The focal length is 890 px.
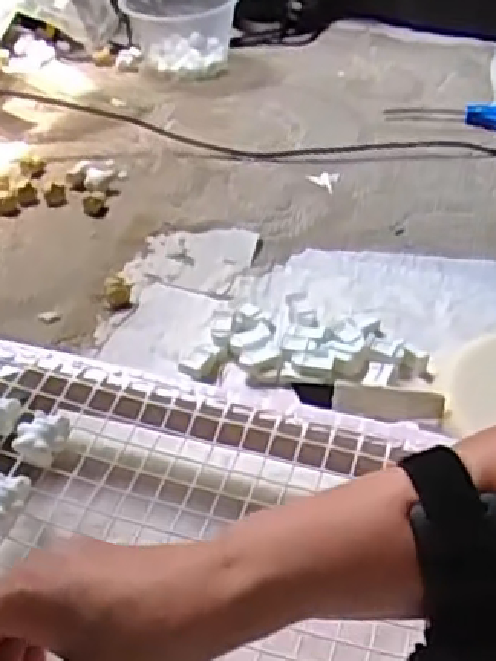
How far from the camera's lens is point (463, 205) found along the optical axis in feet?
2.78

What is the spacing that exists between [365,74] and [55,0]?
398 mm

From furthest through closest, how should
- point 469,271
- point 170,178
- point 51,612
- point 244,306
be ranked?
point 170,178, point 469,271, point 244,306, point 51,612

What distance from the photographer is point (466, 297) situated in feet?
2.38

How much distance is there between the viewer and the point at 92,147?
36.40 inches

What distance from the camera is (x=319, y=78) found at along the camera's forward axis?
3.604 ft

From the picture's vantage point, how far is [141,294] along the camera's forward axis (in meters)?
0.71

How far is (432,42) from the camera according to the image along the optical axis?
1.21m

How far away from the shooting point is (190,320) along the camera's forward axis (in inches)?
27.03

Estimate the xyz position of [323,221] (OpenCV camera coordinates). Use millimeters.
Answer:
(70, -100, 821)

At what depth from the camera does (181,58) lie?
3.528 feet

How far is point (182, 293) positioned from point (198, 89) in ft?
1.35

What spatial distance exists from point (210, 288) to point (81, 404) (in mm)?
224

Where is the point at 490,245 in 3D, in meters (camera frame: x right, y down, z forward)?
(0.217, -0.076, 0.796)

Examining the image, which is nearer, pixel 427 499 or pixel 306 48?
pixel 427 499

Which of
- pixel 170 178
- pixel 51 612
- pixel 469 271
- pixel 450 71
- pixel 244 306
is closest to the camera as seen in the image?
pixel 51 612

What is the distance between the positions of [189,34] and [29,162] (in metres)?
0.33

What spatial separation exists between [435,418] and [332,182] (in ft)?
1.16

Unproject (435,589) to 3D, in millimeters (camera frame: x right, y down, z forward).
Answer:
(70, 96, 330)

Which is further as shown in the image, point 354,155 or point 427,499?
point 354,155

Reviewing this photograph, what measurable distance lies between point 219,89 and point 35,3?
0.24 metres

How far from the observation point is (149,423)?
1.709ft

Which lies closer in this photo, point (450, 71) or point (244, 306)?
point (244, 306)
